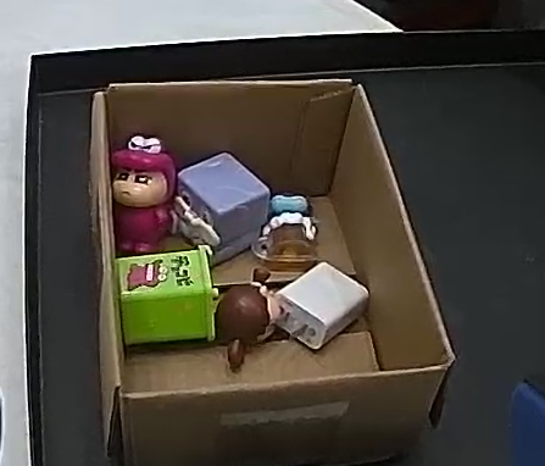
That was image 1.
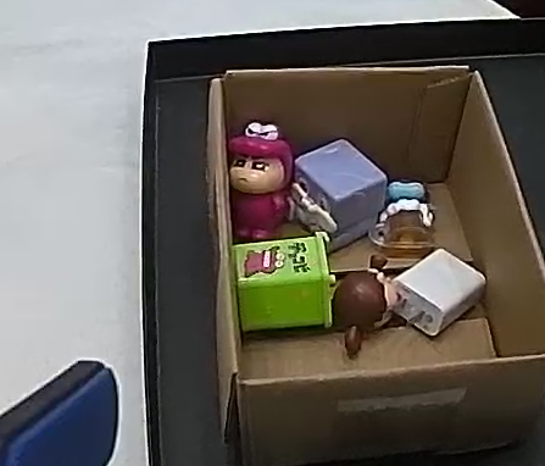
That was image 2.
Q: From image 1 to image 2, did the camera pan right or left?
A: left
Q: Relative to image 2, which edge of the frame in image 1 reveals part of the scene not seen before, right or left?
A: right
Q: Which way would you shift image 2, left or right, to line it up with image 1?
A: left
